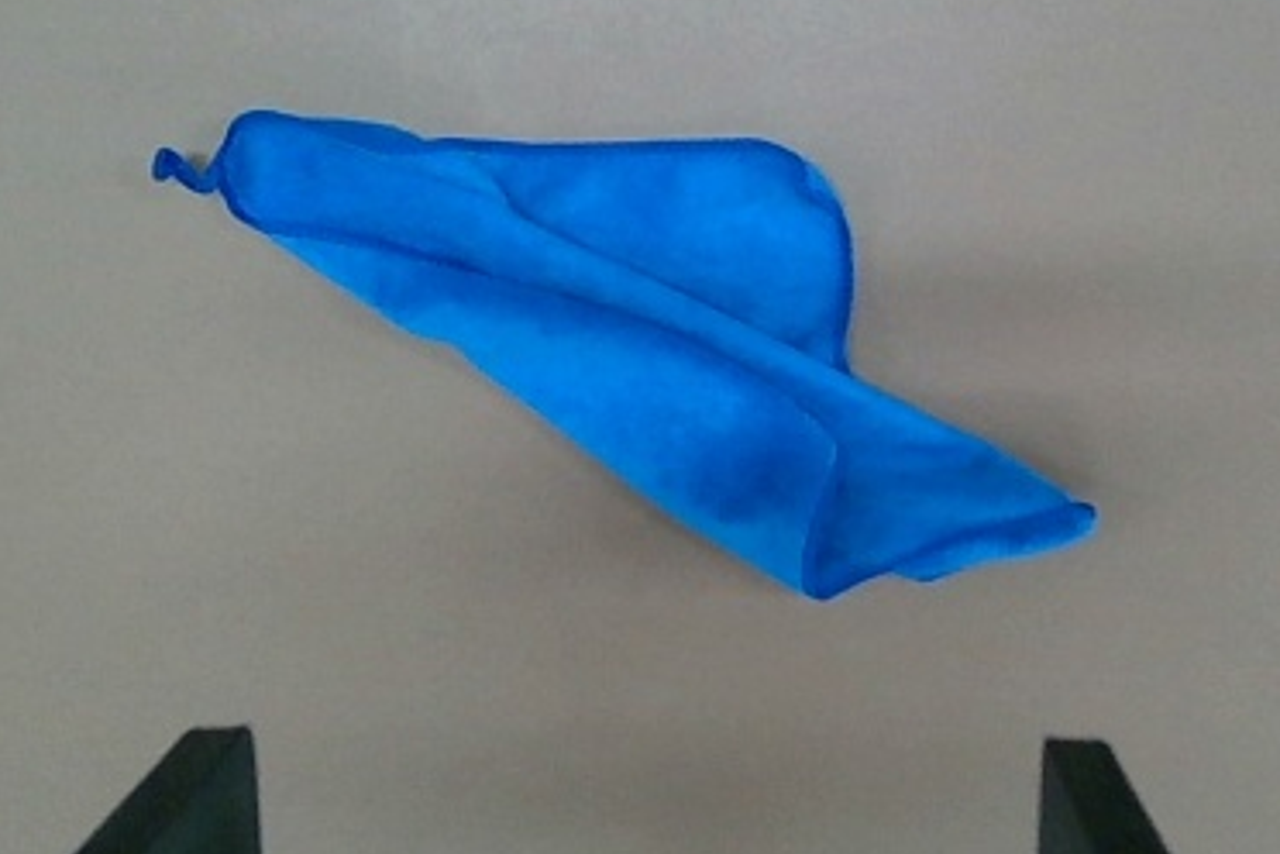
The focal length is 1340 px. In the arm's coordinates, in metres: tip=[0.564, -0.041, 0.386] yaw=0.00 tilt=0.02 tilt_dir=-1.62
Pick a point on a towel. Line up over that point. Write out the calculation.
Towel: pixel (652, 290)
Spot straight below the gripper: (713, 298)
Error right in the image ≈ -0.025 m
Error up in the image ≈ 0.005 m
Image right, in the arm's axes = (cos(yaw), sin(yaw)) = (cos(0.00), sin(0.00)) = (1.000, 0.000)
Image up, in the arm's axes = (-sin(yaw), cos(yaw)) = (0.000, 1.000)
Move = error right × image right + error up × image up = -0.025 × (1.000, 0.000) + 0.005 × (0.000, 1.000) = (-0.025, 0.005) m
Target = tip + move = (0.564, -0.041) + (-0.025, 0.005) = (0.539, -0.036) m
Distance to move = √((-0.025)² + 0.005²) = 0.025 m
Lined up already (within 0.02 m)? 0.025 ≥ 0.02, so no
